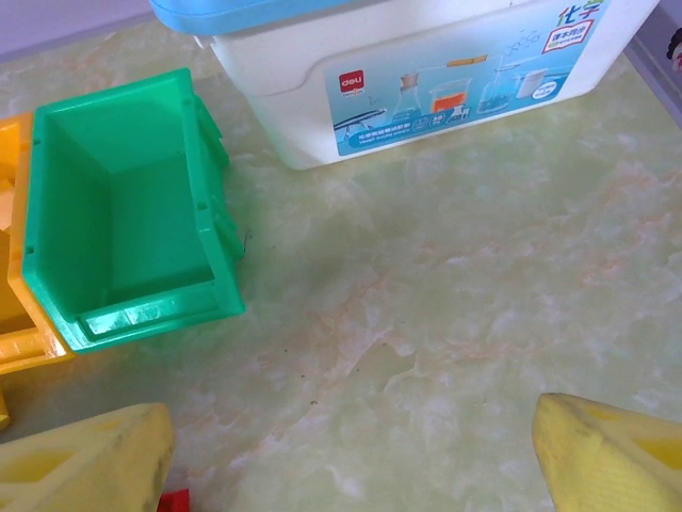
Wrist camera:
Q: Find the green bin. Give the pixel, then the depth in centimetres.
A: 140,314, 27.6 cm
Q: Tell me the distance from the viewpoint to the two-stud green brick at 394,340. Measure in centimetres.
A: no two-stud green brick visible
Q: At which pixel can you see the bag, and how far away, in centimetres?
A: not in frame
